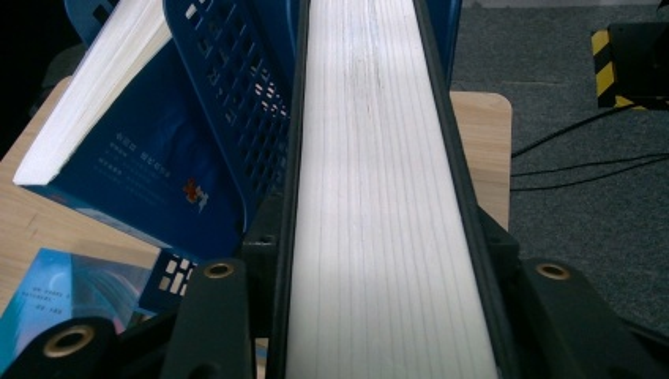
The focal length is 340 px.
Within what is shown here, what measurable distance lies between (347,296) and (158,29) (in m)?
0.244

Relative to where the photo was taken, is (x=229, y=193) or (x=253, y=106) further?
(x=229, y=193)

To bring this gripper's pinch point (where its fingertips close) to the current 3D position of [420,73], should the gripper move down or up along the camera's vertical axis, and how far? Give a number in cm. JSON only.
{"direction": "up", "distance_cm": 3.8}

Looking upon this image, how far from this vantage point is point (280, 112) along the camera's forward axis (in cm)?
36.3

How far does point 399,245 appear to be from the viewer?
70 millimetres

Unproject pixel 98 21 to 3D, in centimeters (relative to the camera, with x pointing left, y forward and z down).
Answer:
(17.2, 24.8, -12.3)

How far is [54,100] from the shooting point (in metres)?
0.637

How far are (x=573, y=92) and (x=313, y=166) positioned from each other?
52.33 inches

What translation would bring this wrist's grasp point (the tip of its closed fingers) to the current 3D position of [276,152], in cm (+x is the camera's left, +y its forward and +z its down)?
(6.9, 25.5, -4.6)

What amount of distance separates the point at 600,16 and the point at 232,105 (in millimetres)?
1502

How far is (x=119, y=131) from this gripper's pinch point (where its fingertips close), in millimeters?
186

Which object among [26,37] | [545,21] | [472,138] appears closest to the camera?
[472,138]

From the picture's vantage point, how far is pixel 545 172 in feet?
3.306

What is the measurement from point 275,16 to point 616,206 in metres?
1.058

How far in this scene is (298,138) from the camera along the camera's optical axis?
0.277 ft

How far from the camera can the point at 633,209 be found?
917 millimetres

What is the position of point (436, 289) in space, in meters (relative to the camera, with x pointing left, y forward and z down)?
(-0.020, 0.065, 0.019)

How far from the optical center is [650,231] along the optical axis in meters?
0.885

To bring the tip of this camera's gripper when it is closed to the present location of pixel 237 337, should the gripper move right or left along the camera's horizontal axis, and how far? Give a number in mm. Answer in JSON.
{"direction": "left", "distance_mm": 24}

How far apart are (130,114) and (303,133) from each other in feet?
0.617

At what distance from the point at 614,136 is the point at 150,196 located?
124.7cm

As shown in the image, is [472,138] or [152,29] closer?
[152,29]

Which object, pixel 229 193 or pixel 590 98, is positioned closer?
pixel 229 193

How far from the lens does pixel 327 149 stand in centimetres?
8.3

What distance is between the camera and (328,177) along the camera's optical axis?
0.260ft

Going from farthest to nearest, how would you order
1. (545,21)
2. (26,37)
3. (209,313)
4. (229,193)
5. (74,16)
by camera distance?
(26,37) → (545,21) → (229,193) → (74,16) → (209,313)

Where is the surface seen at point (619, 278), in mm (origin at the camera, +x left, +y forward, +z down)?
(-717, 854, 225)
